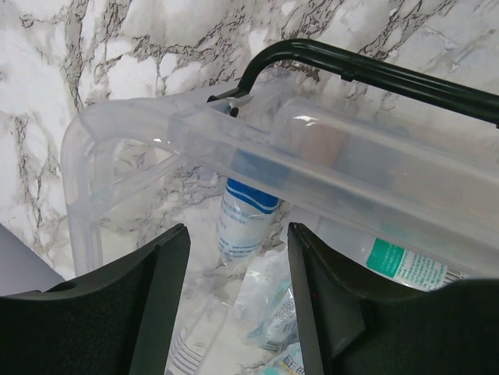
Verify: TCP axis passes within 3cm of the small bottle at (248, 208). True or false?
True
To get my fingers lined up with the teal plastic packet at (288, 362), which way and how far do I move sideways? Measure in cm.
Probably 3.0cm to the right.
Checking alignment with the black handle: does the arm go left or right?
For the black handle, it's right.
